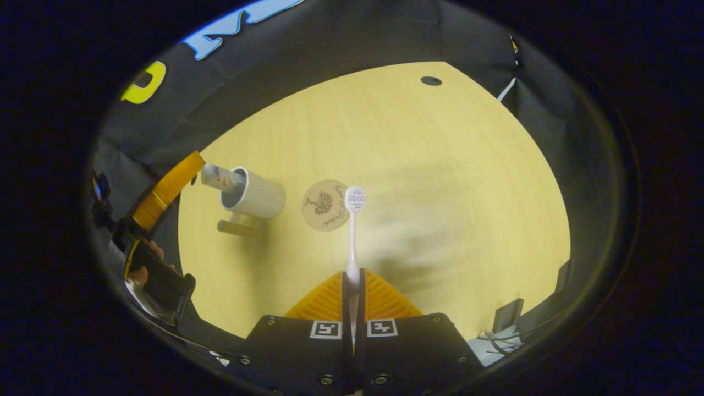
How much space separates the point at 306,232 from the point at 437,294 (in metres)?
0.236

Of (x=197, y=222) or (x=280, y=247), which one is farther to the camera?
(x=197, y=222)

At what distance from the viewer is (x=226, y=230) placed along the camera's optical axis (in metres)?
0.239

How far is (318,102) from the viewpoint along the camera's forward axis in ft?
1.245

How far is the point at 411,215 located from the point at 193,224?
0.604 meters

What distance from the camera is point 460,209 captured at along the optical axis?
0.237 m

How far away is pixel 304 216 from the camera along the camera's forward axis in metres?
0.304

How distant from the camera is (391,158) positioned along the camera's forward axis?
0.941ft

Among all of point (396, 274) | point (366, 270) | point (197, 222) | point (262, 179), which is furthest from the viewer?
point (197, 222)

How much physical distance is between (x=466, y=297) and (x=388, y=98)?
0.458 metres

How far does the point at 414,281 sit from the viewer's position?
0.233 m

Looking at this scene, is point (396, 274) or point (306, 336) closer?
point (306, 336)

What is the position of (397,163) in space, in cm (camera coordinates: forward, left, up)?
(28.2, -8.4, 9.8)

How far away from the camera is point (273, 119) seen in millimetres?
414

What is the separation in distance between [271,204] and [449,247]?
0.295 metres

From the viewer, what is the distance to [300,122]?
0.375m

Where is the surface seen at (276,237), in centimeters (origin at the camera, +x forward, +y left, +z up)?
(31.2, 13.0, -4.6)

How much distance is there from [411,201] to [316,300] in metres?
0.215

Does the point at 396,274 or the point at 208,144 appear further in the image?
the point at 208,144

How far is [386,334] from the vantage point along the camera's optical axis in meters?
0.063

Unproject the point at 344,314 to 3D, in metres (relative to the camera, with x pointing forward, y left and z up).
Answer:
(0.088, 0.002, -0.063)

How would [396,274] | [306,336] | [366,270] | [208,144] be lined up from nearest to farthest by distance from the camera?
1. [306,336]
2. [366,270]
3. [396,274]
4. [208,144]
